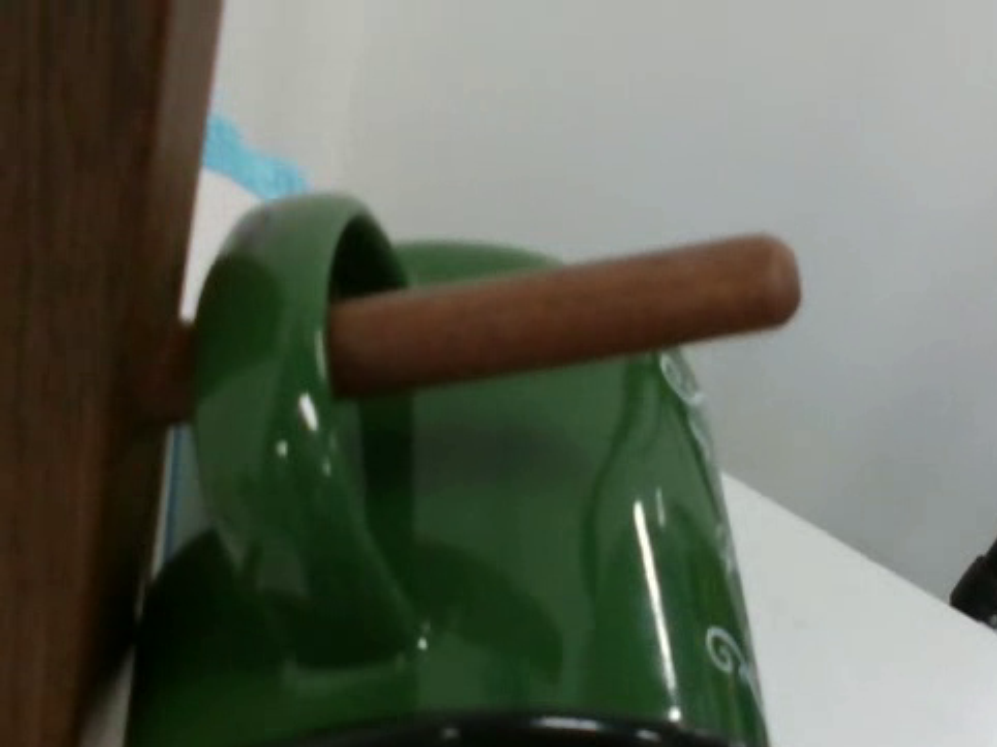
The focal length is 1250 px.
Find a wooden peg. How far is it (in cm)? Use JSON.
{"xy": [559, 311], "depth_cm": 11.9}
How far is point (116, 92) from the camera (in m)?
0.099
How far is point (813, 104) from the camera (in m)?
0.853
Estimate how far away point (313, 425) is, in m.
0.117
